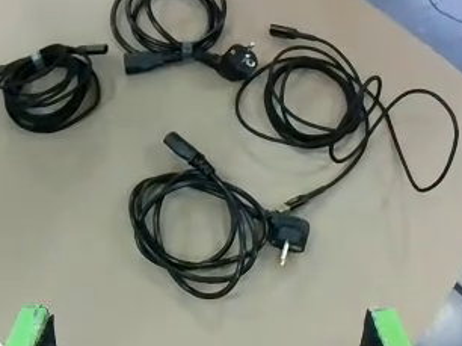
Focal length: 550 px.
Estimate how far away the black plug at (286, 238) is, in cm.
53.6
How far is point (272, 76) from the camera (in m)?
0.608
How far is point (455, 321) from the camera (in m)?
1.403
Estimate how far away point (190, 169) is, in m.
0.556
